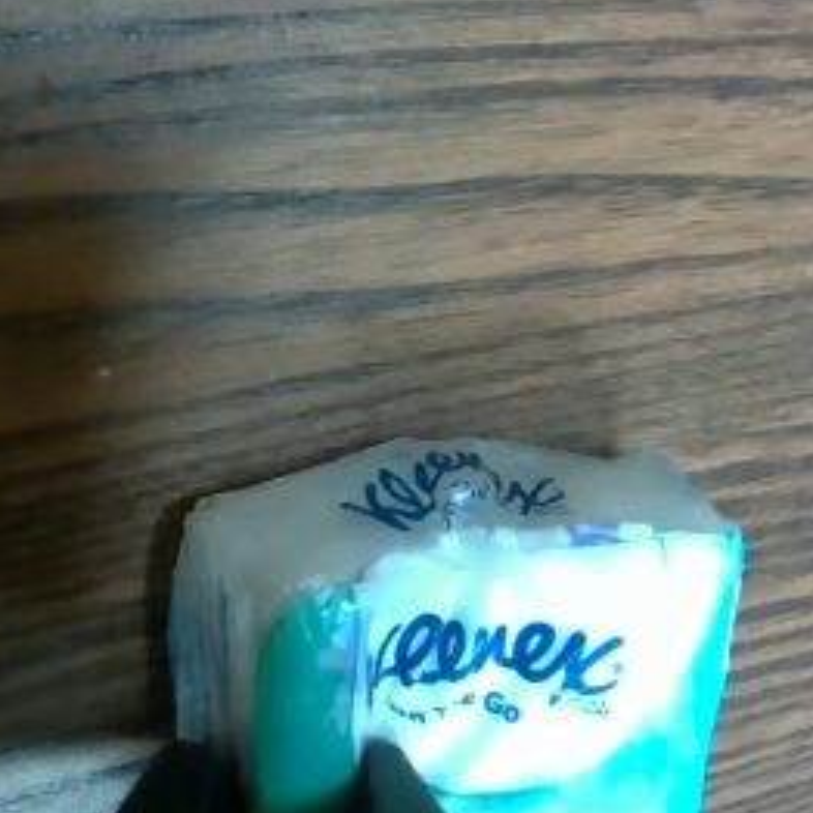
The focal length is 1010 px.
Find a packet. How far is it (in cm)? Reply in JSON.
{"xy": [460, 597], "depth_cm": 8.8}
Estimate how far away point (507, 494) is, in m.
0.095
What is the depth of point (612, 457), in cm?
11.1
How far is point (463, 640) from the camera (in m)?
0.089
